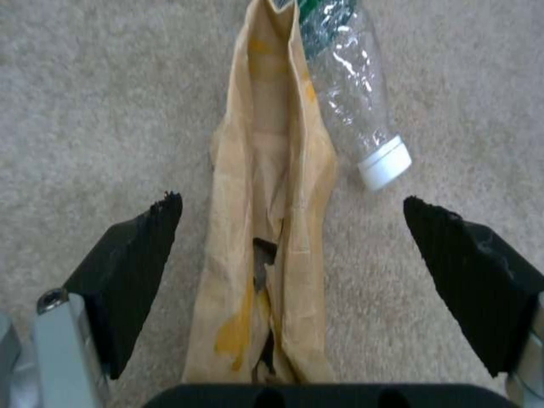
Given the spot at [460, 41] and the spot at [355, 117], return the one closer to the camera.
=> the spot at [355, 117]
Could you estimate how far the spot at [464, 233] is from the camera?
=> 90 millimeters
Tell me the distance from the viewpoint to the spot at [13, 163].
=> 153 millimeters
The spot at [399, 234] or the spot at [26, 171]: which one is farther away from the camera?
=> the spot at [399, 234]
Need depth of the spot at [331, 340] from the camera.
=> 182 millimeters
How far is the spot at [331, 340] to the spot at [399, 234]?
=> 87 millimeters
